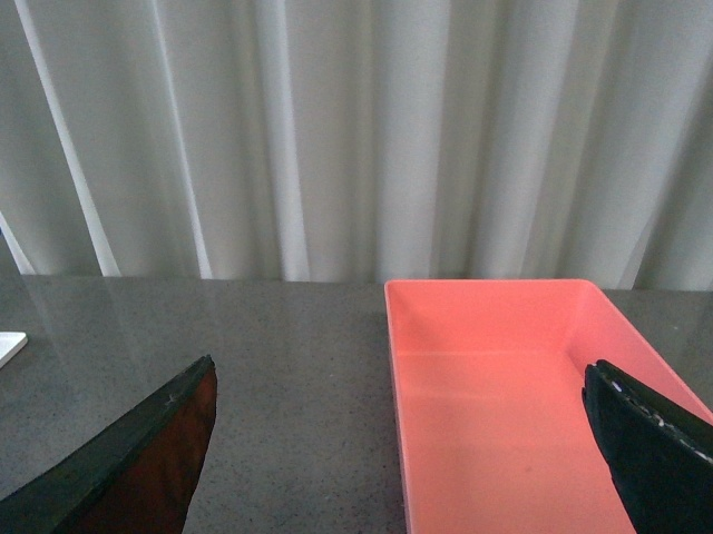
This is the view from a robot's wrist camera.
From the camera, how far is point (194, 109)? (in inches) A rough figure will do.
23
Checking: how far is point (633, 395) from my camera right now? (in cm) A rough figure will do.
8
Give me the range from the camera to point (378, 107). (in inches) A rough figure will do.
23
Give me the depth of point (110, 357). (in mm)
559
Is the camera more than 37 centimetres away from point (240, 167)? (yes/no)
yes
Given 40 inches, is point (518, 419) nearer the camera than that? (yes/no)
yes
